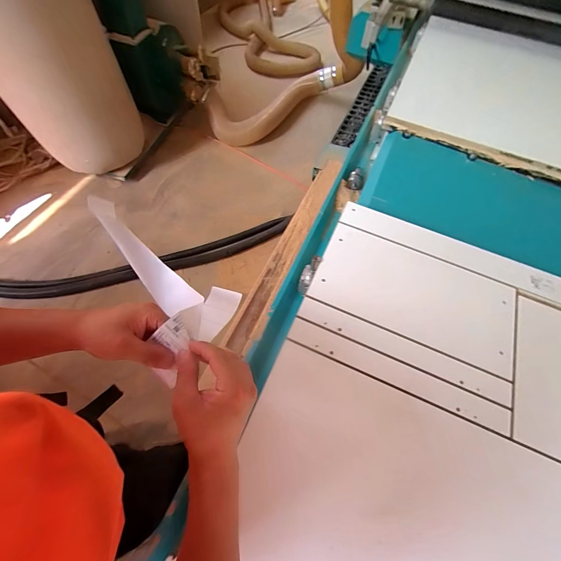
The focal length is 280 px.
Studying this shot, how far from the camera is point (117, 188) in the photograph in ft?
6.100

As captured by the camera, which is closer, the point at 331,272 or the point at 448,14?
the point at 331,272

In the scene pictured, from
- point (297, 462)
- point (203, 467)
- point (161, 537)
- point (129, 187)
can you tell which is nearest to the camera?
point (203, 467)

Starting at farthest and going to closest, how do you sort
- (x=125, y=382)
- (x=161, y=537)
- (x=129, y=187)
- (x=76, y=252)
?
1. (x=129, y=187)
2. (x=76, y=252)
3. (x=125, y=382)
4. (x=161, y=537)

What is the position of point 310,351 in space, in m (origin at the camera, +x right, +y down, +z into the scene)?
(0.061, 0.144, 0.571)

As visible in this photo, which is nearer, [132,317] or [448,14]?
[132,317]

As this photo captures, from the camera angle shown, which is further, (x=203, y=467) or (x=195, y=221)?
(x=195, y=221)

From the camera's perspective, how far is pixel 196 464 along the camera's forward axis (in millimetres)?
281

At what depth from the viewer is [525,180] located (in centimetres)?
93.1

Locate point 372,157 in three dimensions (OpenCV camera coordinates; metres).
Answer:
(0.363, -0.486, 1.124)

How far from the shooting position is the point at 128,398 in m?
1.331

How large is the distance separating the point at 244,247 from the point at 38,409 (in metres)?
1.403

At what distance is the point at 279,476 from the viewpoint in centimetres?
48.7

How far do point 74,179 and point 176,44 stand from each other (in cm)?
104.9

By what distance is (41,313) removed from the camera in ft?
1.063

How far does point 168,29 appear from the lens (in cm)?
163.7

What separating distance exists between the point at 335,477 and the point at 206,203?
1717 mm

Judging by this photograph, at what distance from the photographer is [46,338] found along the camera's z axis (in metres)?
0.313

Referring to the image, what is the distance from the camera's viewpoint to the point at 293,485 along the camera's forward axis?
0.484m

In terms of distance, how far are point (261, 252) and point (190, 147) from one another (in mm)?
1035

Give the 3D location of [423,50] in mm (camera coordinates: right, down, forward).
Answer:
(704, -1128, 1394)

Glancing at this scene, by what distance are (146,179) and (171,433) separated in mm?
1585

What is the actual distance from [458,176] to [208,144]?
168.8 centimetres
